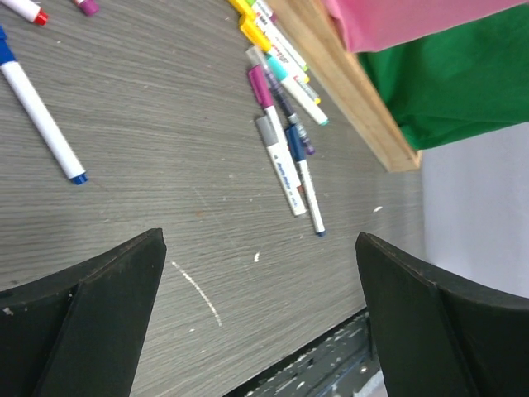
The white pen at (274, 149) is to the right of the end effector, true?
yep

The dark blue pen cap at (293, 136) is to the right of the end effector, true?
yep

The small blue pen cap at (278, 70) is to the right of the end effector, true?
yep

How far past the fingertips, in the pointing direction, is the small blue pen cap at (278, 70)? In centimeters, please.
roughly 24.3 cm

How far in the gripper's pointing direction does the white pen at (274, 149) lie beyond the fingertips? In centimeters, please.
roughly 17.2 cm

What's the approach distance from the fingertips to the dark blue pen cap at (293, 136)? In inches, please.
roughly 8.0 in

